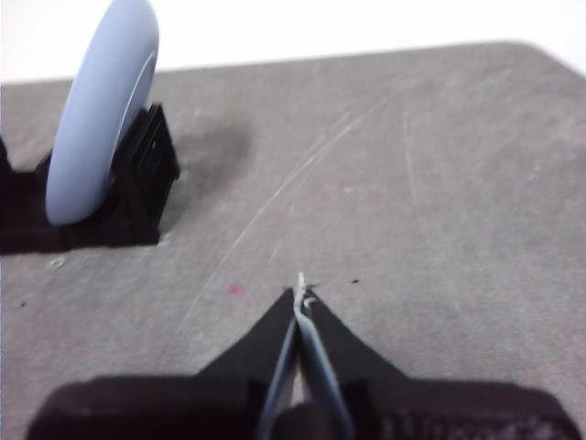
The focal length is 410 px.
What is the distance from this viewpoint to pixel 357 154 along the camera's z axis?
0.456m

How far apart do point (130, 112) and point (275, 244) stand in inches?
5.89

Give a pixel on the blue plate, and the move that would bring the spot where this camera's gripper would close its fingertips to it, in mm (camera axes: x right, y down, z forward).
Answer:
[102,120], offset (-126, -88, 131)

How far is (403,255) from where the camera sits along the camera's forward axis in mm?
325

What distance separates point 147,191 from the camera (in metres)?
0.348

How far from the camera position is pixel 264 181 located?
424 mm

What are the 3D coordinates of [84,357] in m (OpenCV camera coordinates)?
(-0.139, 0.090, 0.267)

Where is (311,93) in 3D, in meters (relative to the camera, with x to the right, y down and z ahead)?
(0.017, -0.180, 0.598)

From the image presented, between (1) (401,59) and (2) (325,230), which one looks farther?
(1) (401,59)

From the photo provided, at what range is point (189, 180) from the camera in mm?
434

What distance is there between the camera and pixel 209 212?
38.6cm

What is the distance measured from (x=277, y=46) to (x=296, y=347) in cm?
67.2

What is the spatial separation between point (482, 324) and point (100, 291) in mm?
273

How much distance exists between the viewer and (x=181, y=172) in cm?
44.5

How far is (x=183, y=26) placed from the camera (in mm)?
665

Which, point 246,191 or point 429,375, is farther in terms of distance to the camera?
point 246,191

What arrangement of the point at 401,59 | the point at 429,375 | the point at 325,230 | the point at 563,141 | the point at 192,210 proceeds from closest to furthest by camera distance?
the point at 429,375
the point at 325,230
the point at 192,210
the point at 563,141
the point at 401,59

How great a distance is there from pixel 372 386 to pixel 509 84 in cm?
63.1
